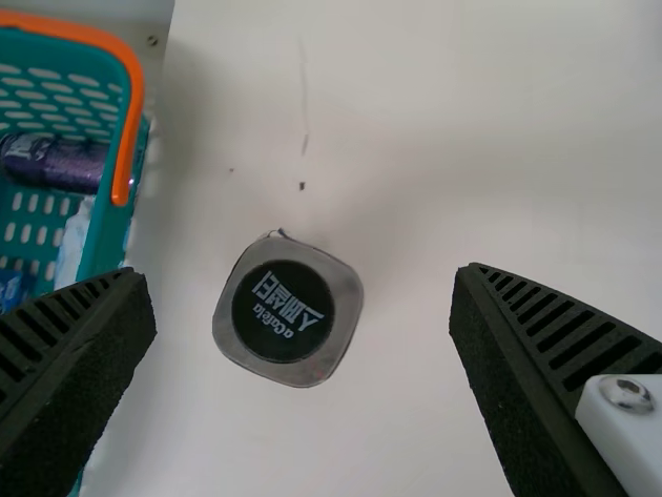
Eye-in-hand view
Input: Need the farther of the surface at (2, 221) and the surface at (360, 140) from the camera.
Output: The surface at (2, 221).
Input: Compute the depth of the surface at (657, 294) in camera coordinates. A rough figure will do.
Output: 335 mm.
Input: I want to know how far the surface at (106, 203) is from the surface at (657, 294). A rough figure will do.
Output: 423 mm.
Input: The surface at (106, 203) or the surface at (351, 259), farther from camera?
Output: The surface at (351, 259).
